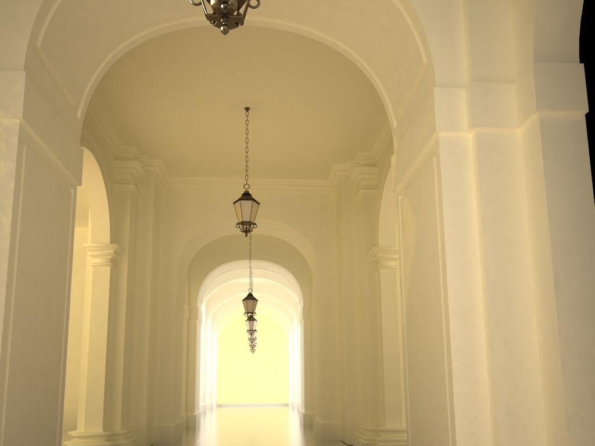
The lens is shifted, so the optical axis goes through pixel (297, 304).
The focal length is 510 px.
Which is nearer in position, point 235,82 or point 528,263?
point 528,263

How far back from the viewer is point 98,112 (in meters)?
9.68

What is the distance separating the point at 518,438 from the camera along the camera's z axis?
4.08 meters

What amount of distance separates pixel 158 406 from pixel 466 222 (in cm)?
964

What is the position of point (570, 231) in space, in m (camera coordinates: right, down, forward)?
(2.19, -0.58, 4.07)

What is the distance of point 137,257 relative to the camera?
11626 millimetres

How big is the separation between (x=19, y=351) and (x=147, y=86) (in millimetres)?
6357

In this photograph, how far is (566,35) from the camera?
4.32 metres

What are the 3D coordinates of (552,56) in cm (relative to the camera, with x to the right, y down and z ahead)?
(216, -210, 431)

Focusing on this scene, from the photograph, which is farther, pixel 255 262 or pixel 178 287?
pixel 255 262

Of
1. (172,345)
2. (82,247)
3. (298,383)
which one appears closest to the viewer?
(172,345)

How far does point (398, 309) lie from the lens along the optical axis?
441 inches

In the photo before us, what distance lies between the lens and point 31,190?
4478mm

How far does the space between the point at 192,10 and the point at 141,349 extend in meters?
7.44

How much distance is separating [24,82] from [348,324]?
865 cm

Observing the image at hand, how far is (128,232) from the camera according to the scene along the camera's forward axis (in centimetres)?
1099

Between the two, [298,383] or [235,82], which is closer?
[235,82]

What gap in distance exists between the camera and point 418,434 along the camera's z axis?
5084 millimetres

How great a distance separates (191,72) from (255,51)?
1.25 metres

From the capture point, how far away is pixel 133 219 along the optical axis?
37.5 ft

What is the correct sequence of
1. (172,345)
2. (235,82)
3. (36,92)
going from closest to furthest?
(36,92) < (235,82) < (172,345)

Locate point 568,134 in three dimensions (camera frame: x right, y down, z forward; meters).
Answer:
(2.24, -1.40, 4.21)

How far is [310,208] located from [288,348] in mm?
21325
